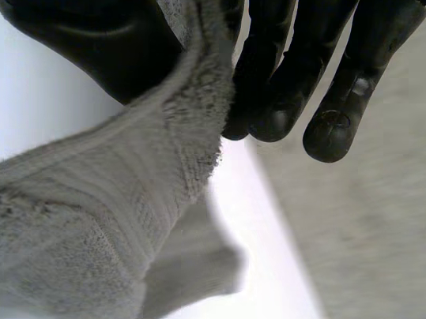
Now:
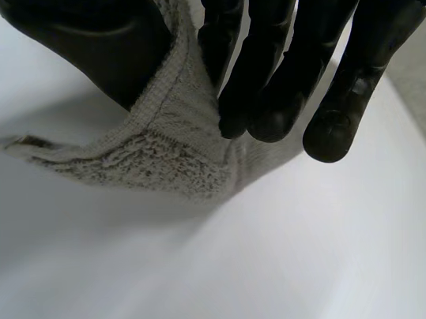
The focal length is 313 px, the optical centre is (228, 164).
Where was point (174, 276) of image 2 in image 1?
out of view
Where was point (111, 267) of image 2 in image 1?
out of view
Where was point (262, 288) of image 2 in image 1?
out of view
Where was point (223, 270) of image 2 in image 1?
out of view
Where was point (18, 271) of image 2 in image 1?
out of view
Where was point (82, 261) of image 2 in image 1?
out of view
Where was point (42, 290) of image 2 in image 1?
out of view
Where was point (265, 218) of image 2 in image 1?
out of view
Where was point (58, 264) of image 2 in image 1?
out of view
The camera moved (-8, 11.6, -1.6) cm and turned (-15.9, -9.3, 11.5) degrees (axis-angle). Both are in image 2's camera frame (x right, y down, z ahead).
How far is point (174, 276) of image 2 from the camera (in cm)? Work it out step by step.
Match in image 1: out of view, so can't triangulate
Depth ≈ 17.4 cm
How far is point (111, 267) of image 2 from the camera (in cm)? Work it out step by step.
Match in image 1: out of view, so can't triangulate
Depth ≈ 15.7 cm
